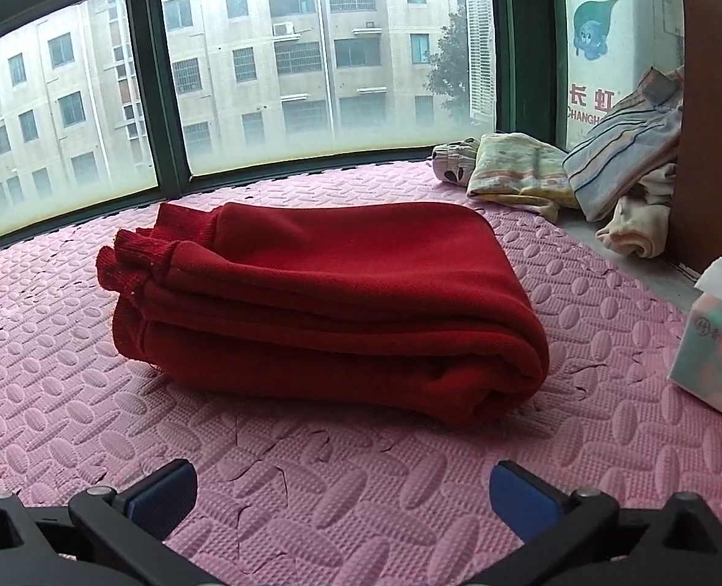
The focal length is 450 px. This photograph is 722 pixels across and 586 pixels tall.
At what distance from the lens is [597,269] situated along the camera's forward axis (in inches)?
13.67

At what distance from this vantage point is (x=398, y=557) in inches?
5.80

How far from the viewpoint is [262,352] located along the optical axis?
8.66 inches

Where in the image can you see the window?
(313, 54)

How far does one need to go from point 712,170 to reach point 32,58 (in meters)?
0.940

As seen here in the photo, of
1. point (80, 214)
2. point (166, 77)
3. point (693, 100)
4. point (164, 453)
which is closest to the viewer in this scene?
point (164, 453)

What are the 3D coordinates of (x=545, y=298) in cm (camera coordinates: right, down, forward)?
(13.4, 0.1, 31.1)

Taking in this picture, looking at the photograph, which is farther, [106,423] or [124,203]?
[124,203]

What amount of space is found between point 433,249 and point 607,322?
13.0 centimetres

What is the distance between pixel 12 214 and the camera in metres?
0.661

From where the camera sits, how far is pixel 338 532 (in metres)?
0.160

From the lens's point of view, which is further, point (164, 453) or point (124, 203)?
point (124, 203)

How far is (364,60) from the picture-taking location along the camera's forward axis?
0.697 m

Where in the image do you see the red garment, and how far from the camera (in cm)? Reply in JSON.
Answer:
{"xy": [331, 298], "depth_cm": 20.5}

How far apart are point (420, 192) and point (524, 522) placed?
0.502m

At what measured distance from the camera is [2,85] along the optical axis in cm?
55.0

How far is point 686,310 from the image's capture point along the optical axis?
0.930 ft

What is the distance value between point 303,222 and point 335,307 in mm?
106

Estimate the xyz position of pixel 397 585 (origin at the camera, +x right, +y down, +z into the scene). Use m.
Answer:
(0.014, 0.103, 0.137)
